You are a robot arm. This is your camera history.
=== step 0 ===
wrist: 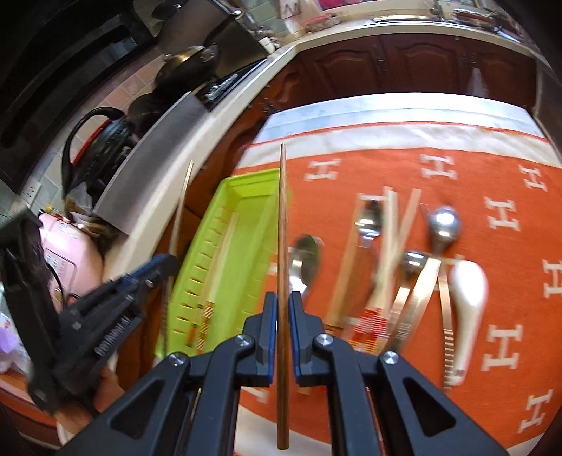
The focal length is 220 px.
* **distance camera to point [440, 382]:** 12.2cm
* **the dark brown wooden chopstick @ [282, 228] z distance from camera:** 14.8cm
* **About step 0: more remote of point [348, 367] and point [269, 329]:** point [269, 329]
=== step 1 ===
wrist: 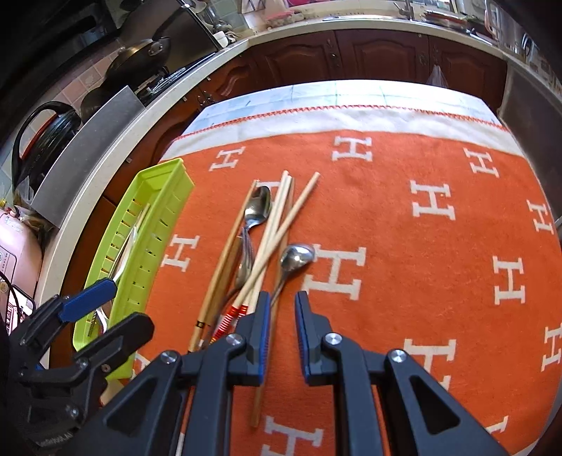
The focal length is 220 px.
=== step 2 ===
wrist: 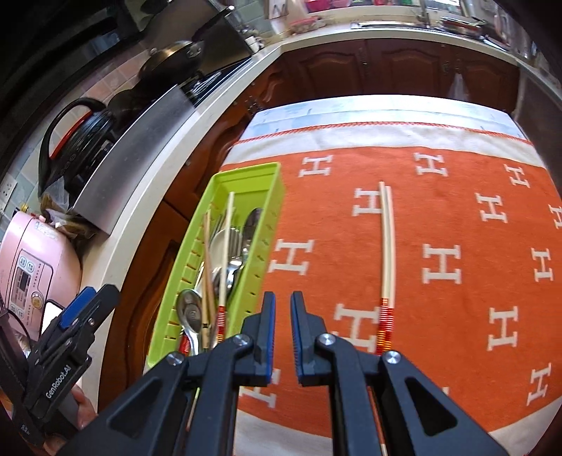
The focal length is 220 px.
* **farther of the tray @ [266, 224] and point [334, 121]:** point [334, 121]
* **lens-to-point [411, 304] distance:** 17.8cm
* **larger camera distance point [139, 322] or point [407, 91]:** point [407, 91]
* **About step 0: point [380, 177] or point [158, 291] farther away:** point [158, 291]
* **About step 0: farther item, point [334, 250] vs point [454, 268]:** point [334, 250]
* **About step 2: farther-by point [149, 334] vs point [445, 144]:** 8.8cm
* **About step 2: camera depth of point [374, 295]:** 19.7cm
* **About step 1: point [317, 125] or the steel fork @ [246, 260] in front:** the steel fork @ [246, 260]
